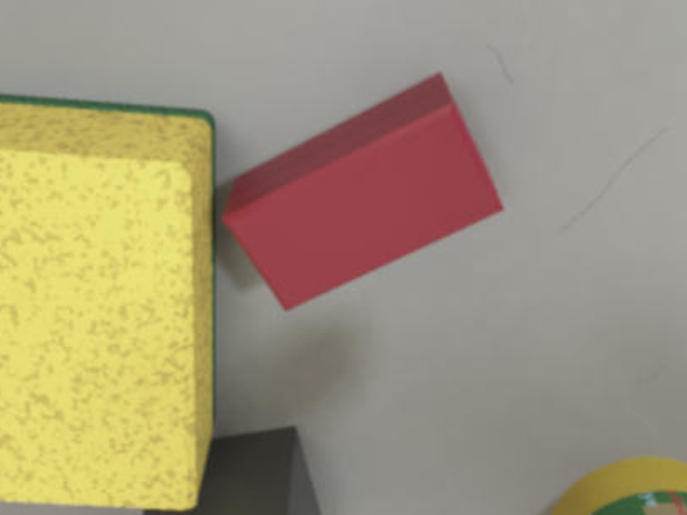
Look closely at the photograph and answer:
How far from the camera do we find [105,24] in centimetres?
19.2

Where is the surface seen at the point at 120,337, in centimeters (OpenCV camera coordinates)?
(-5.3, 1.9, 18.9)

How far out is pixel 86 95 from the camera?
0.658 feet

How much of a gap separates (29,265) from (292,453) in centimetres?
10.1

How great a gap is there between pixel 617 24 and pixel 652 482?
144 millimetres

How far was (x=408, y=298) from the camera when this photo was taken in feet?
0.75

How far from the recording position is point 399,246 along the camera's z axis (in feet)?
0.62

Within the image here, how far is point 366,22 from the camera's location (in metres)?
0.19

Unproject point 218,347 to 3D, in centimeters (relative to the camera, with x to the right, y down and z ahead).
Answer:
(-3.7, 2.7, 23.8)

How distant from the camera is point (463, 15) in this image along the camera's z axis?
0.19 meters

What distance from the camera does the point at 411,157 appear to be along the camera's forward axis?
17.8 centimetres

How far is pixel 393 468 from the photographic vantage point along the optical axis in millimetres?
261

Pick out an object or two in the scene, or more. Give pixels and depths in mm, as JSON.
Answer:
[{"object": "block", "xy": [362, 194], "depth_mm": 183}, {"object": "sponge", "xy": [59, 293], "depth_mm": 183}]
